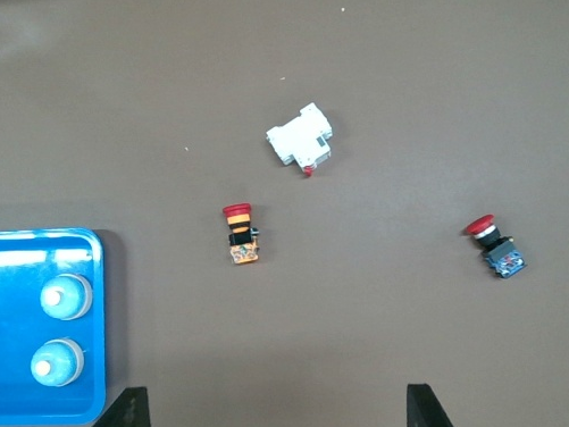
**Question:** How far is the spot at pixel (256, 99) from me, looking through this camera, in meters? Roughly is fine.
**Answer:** approximately 0.62 meters

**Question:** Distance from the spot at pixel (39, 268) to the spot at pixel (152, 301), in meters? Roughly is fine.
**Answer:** approximately 0.18 meters

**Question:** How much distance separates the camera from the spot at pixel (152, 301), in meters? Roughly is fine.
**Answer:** approximately 0.62 meters

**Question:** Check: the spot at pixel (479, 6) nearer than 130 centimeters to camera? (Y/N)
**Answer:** Y

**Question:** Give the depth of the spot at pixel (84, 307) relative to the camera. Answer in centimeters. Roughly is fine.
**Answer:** approximately 61 centimeters

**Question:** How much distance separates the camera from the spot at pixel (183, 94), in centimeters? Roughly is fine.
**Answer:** approximately 64 centimeters

